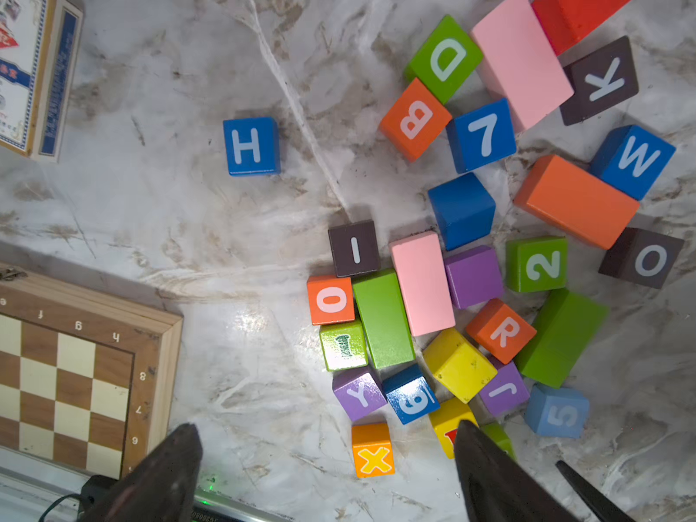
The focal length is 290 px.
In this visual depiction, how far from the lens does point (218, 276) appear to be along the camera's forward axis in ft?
0.660

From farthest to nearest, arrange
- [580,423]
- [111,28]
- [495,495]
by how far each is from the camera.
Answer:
[580,423] > [111,28] > [495,495]

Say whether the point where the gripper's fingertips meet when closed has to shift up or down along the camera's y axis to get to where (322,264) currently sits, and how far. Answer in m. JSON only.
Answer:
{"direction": "up", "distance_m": 0.051}

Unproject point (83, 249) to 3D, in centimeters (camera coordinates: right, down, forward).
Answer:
(-18.8, -0.8, 19.6)

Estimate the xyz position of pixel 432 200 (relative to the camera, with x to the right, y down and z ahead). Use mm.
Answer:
(52, -35, 188)

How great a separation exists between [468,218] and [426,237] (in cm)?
2.5

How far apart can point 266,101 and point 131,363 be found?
0.179 metres

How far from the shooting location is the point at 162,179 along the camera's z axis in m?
0.188

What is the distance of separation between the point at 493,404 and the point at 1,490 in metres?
0.415

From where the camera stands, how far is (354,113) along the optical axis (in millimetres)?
183

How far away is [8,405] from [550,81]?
390mm

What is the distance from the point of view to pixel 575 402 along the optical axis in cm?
20.8

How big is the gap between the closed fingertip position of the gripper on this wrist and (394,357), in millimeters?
112

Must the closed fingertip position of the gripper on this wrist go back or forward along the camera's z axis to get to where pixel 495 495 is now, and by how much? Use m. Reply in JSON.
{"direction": "back", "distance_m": 0.020}

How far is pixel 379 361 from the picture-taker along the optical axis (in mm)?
199

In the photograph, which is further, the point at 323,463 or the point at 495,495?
the point at 323,463

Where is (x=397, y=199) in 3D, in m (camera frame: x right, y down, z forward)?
(0.031, -0.037, 0.194)

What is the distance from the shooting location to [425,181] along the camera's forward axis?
19.2 centimetres

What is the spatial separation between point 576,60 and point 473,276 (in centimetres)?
12.7

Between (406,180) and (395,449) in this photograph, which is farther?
(395,449)

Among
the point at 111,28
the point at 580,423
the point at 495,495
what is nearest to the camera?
the point at 495,495

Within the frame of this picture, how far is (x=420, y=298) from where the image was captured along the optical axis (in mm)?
191

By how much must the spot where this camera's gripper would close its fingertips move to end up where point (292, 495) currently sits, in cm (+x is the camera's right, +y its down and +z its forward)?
(-4.0, 13.1, 14.5)

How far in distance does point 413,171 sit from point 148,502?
0.187 m

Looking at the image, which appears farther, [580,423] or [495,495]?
[580,423]

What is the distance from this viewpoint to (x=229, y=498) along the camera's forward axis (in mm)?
239

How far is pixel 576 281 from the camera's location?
0.679ft
